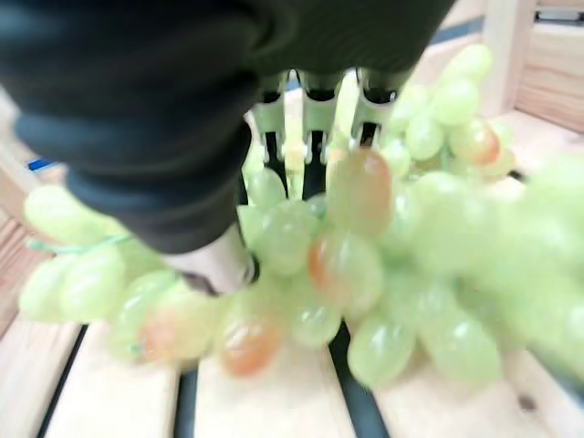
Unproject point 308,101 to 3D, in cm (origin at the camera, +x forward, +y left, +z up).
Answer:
(11.4, -1.2, 5.2)

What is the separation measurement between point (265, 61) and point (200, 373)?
11.8 cm

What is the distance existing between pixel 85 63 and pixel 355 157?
7.6cm

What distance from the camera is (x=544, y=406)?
0.094 metres

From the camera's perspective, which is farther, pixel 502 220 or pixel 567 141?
pixel 567 141

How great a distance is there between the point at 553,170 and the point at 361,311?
0.267 ft

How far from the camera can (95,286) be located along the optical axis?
110 mm

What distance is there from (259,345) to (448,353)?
62mm

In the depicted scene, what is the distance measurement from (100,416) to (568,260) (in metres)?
0.172

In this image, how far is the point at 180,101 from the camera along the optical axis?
45 millimetres

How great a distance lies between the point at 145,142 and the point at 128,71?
0.033 feet

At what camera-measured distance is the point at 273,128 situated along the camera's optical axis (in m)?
0.133

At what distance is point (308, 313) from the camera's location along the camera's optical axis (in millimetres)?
102

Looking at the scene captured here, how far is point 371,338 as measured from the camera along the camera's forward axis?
103mm

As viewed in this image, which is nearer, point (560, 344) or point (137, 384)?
point (560, 344)

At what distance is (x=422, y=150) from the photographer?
0.161m

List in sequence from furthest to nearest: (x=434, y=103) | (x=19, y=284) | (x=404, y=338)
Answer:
(x=19, y=284) > (x=434, y=103) > (x=404, y=338)

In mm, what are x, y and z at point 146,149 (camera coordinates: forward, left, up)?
(47, 21, 13)

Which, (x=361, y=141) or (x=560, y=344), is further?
(x=361, y=141)

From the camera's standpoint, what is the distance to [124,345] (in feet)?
0.392

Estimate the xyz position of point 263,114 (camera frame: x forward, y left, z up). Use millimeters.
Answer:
(128, 7, 52)

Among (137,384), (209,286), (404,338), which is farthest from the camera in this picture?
(137,384)

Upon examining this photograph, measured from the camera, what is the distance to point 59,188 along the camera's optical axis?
0.129 meters
